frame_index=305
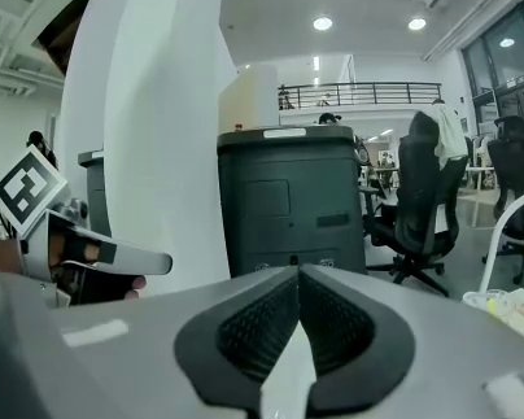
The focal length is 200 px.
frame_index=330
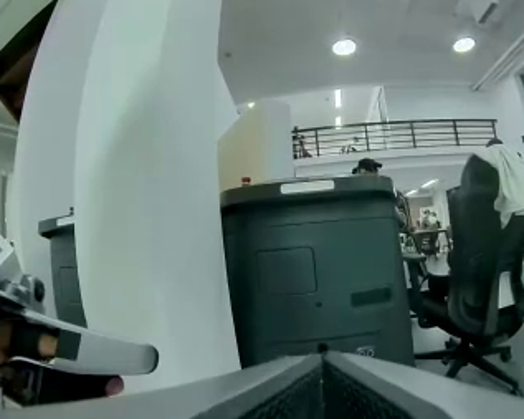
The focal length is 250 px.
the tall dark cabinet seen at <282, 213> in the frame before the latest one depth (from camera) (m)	0.7
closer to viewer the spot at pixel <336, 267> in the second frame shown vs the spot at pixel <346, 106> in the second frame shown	spot at pixel <336, 267> in the second frame shown
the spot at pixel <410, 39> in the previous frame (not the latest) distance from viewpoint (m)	3.5
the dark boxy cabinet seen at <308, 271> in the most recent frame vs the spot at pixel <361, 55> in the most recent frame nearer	dark boxy cabinet seen at <308, 271> in the most recent frame
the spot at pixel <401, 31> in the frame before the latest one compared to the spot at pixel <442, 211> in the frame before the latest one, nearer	spot at pixel <442, 211> in the frame before the latest one
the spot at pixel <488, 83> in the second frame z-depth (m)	4.5
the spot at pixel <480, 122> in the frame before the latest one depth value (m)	3.0
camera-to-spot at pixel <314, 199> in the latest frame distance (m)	0.6
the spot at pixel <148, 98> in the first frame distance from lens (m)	0.3
